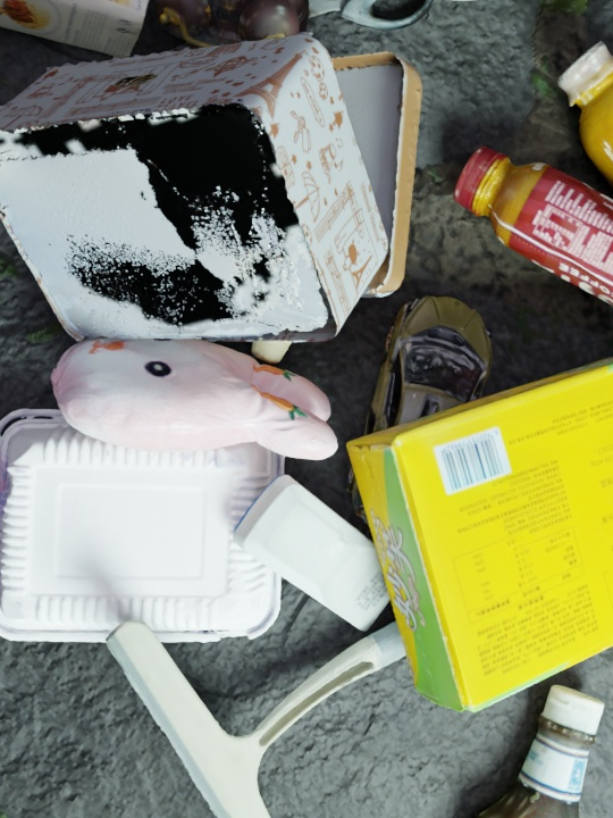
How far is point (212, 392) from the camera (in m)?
0.564
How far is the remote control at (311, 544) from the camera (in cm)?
61.4
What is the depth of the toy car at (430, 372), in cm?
65.0
